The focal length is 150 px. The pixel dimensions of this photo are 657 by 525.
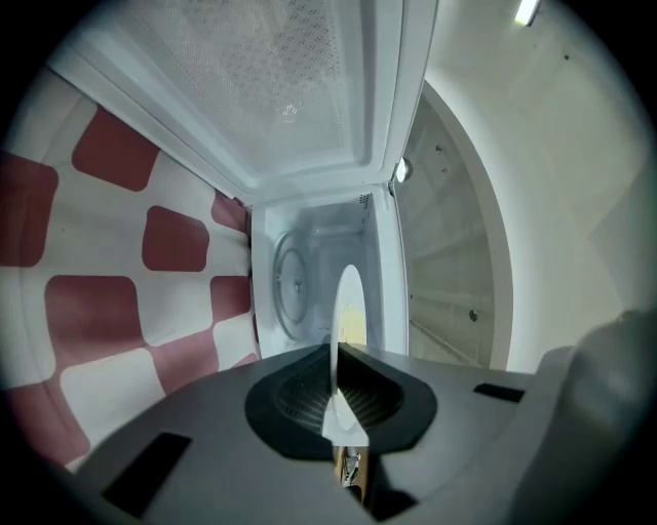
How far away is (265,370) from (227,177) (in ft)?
0.709

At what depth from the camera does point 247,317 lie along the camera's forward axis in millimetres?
240

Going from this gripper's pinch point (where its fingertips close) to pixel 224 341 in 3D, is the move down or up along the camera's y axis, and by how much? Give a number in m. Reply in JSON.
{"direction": "down", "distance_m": 0.053}

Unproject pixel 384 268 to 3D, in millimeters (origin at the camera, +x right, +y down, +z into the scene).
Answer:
(76, 2, 213)

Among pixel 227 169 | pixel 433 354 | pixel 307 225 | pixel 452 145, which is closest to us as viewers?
pixel 227 169

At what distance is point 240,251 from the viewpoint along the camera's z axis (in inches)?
9.43

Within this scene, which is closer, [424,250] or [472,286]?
[472,286]

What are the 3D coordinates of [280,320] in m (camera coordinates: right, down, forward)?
(-0.089, 0.097, 0.263)

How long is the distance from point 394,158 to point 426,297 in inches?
190.91

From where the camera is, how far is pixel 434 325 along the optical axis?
3.598m

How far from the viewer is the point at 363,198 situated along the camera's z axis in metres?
0.237

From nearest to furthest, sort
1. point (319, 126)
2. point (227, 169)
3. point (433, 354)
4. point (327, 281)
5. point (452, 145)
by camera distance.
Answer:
point (319, 126) → point (227, 169) → point (327, 281) → point (452, 145) → point (433, 354)

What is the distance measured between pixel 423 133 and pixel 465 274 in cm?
340.1

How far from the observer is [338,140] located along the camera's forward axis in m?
0.138

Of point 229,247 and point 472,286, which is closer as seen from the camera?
point 229,247

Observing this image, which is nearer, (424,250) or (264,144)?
(264,144)

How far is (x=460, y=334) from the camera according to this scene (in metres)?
2.561

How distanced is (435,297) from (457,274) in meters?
1.075

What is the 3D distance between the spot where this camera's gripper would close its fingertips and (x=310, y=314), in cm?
33.0

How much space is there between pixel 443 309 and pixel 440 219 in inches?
84.16

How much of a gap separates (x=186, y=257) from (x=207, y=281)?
0.042 m

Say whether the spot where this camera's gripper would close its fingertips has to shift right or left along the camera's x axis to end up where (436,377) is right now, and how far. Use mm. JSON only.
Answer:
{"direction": "right", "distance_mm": 38}

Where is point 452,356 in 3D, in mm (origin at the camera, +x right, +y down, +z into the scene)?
(2827, 2097, 2754)

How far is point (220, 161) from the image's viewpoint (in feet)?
0.441

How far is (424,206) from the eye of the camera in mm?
3609

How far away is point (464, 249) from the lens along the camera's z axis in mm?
2460

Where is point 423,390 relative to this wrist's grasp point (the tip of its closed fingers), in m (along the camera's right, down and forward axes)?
(0.029, -0.004, -0.064)
